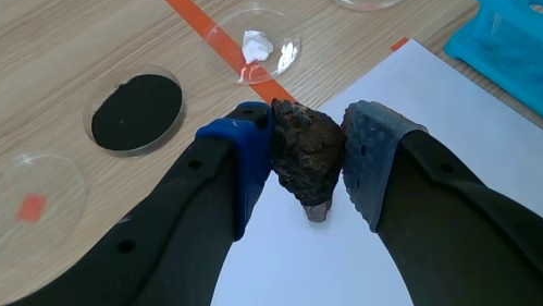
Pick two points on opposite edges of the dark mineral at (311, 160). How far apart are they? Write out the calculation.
True size ≈ 2.3 cm
Edges: (272, 160), (344, 160)
Apparent size = 344 − 272 = 72 px
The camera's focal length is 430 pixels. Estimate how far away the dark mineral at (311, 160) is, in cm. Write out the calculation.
Depth = focal length × true size ÷ apparent size = 430 × 2.3 ÷ 72 = 13.7 cm
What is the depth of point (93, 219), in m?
0.324
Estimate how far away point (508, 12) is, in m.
0.290
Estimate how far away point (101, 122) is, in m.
0.367
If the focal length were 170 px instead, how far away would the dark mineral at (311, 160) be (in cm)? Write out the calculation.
Depth = focal length × true size ÷ apparent size = 170 × 2.3 ÷ 72 = 5.4 cm
